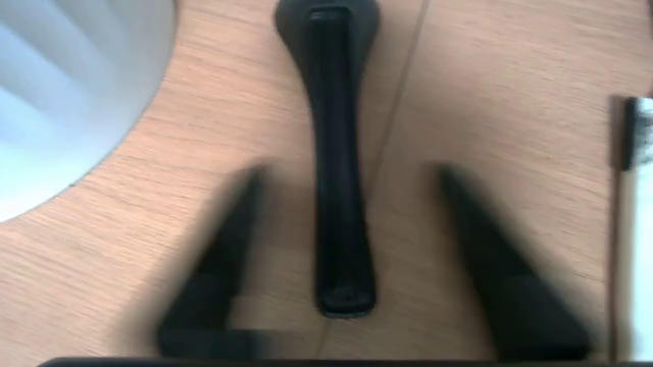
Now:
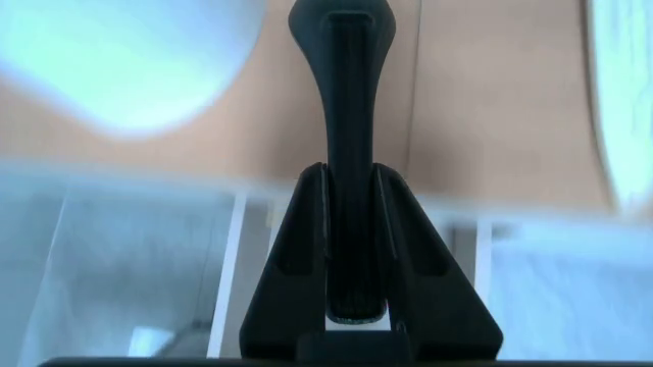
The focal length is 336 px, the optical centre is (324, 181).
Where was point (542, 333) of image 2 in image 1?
out of view
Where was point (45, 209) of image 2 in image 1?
out of view
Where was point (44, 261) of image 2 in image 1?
out of view
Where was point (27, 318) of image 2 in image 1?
out of view
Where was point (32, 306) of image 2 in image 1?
out of view
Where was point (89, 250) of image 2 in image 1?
out of view
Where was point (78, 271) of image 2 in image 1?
out of view
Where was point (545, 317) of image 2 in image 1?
out of view
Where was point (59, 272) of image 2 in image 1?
out of view
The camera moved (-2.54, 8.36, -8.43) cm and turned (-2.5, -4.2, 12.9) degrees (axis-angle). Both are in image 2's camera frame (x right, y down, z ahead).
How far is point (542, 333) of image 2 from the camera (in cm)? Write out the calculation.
In image 1: out of view, so can't triangulate
Depth ≈ 83.6 cm
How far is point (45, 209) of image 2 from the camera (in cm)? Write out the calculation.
In image 1: out of view, so can't triangulate
Depth ≈ 107.7 cm
